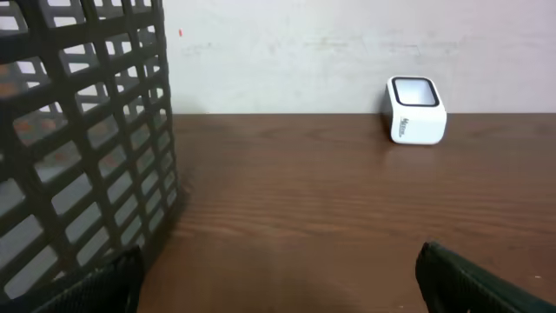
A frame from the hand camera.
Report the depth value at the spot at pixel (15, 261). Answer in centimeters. 13.4 cm from the camera.
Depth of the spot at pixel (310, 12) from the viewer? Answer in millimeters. It's 506 mm away.
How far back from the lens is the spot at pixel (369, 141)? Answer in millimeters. 493 mm or so.
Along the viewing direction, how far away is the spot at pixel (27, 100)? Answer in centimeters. 13.1 cm from the camera.
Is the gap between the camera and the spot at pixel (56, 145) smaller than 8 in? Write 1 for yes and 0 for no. 1
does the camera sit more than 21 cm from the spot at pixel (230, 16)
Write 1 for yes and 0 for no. 1
